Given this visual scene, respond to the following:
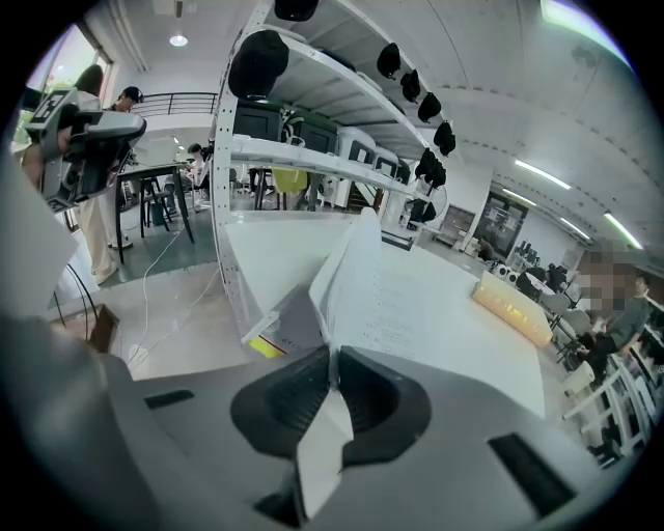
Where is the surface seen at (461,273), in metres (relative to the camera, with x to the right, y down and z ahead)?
(0.402, 0.011, 0.419)

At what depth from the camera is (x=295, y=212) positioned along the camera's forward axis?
123.2cm

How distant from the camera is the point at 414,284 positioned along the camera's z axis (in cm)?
30.5

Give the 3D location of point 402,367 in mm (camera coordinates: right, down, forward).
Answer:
(36, 52, 72)

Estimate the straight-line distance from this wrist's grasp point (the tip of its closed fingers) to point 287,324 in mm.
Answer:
61

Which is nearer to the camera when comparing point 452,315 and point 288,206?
point 452,315

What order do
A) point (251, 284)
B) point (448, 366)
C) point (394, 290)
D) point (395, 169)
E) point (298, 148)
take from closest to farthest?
point (448, 366) → point (251, 284) → point (394, 290) → point (298, 148) → point (395, 169)

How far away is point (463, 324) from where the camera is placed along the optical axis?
0.217 meters

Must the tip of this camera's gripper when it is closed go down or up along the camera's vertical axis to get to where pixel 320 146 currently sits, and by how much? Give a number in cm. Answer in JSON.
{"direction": "up", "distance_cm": 69.2}

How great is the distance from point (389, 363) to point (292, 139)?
811 millimetres

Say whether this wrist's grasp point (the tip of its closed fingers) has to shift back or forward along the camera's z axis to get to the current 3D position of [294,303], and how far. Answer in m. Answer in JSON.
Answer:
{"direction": "forward", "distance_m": 0.077}

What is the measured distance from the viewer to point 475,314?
0.800 feet

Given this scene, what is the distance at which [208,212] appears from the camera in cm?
213.4

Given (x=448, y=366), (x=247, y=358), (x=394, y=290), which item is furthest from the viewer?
(x=247, y=358)

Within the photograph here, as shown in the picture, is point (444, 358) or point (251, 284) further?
point (251, 284)

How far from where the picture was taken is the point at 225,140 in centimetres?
32.9

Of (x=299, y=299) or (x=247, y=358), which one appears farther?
(x=247, y=358)

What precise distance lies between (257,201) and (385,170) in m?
1.993

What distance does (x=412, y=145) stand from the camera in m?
1.044

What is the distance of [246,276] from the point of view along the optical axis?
227 millimetres

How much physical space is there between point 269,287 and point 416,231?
193.5 centimetres

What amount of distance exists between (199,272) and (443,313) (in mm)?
1422

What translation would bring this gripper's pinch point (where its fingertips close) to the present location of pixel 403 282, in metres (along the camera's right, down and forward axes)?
(0.146, -0.027, 0.196)

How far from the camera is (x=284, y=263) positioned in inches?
11.06

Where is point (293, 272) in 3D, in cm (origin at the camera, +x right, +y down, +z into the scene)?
(-7.0, 0.4, 26.0)

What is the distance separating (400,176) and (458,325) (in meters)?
1.409

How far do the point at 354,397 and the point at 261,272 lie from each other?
0.222 m
